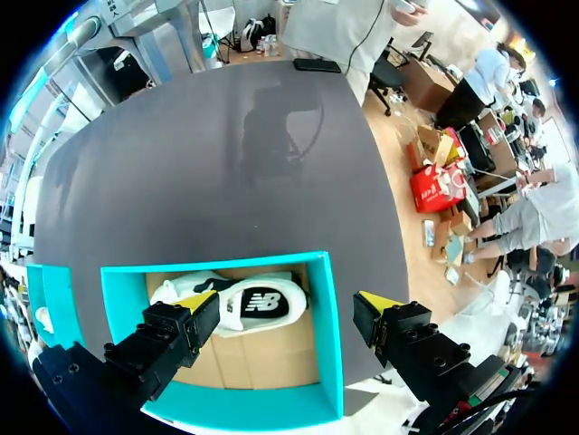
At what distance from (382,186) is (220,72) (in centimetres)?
62.4

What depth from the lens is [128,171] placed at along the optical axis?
379 millimetres

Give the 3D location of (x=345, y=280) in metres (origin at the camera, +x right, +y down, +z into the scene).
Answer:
(0.116, 0.119, 0.365)

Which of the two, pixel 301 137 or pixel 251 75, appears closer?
pixel 301 137

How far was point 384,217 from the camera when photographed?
401 mm

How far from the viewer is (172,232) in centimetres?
35.9

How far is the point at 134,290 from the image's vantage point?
27.9 cm

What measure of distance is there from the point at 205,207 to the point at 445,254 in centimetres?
153.8

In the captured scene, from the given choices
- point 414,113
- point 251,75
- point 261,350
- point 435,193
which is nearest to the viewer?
point 261,350

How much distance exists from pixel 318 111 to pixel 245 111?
0.195 metres

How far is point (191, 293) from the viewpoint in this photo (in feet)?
0.887

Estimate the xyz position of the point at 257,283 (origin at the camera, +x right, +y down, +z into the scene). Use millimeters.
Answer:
(-45, 89, 267)

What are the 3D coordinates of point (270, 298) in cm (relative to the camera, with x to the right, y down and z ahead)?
(-2.9, 12.8, 30.1)

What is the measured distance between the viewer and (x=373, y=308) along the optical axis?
85mm

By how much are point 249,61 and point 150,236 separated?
2.116m

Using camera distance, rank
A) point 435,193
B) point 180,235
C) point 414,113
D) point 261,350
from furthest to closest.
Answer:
1. point 414,113
2. point 435,193
3. point 180,235
4. point 261,350

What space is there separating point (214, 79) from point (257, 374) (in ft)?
2.681

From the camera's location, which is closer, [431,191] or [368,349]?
[368,349]

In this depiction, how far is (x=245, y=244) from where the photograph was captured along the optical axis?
366 millimetres

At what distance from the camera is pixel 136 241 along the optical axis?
1.134 ft

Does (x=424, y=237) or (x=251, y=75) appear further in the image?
(x=424, y=237)

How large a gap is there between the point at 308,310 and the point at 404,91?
2474 mm

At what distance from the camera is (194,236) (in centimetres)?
36.2
